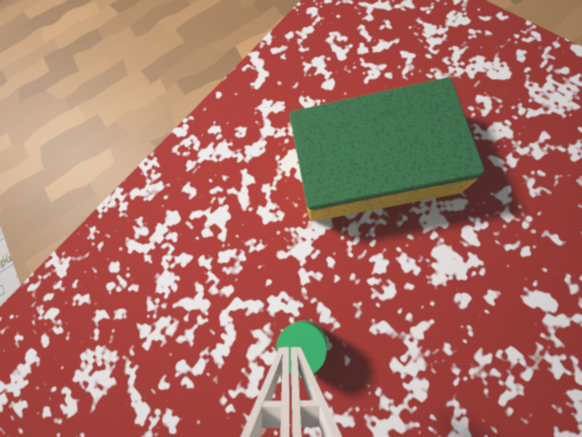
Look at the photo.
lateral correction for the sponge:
right
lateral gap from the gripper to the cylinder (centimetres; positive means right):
0.9
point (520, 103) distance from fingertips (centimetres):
22.7
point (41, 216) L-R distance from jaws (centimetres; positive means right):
-18.7
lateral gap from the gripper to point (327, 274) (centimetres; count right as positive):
2.5
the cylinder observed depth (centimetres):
17.1
